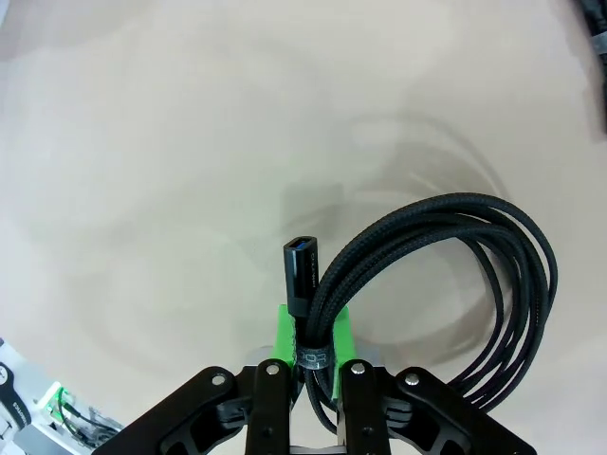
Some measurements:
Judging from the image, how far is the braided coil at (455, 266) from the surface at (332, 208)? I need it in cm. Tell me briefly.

My estimate is 7.3 centimetres.

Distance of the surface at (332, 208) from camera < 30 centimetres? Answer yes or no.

Yes

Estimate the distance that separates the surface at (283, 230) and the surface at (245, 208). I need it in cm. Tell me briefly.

They're about 2.3 centimetres apart.

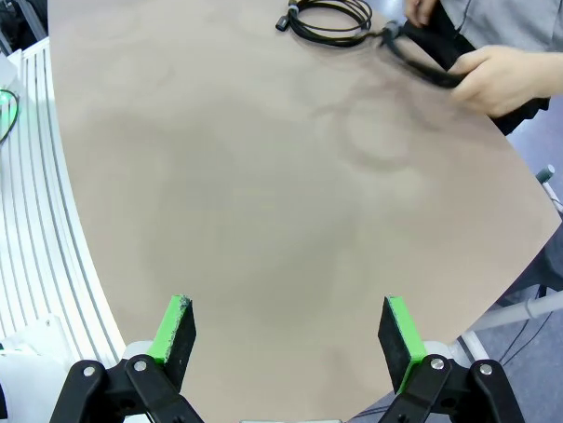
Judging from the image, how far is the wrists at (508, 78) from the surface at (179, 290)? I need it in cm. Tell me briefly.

My estimate is 45.5 centimetres.

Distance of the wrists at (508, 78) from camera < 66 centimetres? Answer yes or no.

Yes

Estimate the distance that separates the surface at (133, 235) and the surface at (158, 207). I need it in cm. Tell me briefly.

They're about 4.4 centimetres apart.

